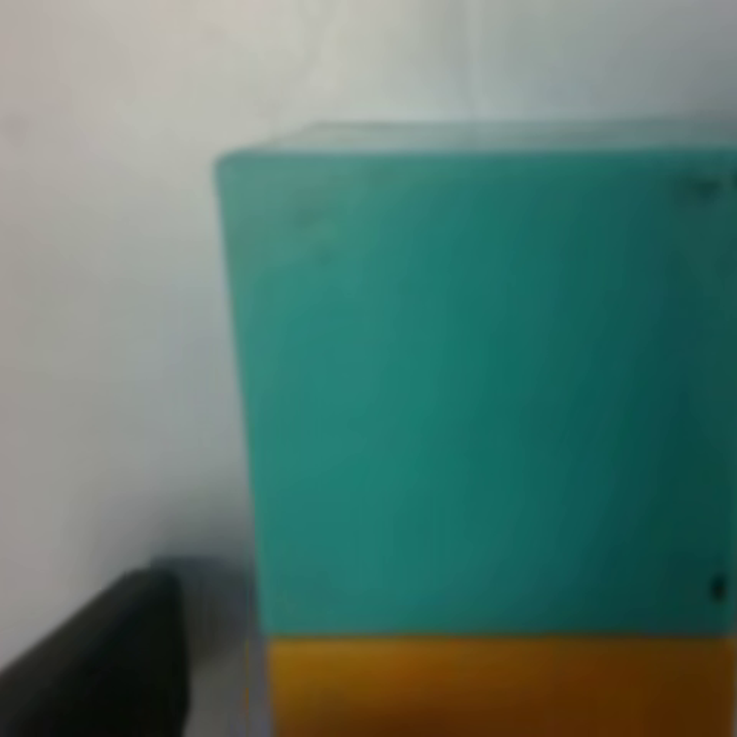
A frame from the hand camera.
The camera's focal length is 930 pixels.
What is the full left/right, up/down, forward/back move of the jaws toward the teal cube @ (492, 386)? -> I'd say 1 millimetre right, 41 millimetres up and 24 millimetres back.
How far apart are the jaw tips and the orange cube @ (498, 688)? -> Something like 29 millimetres.
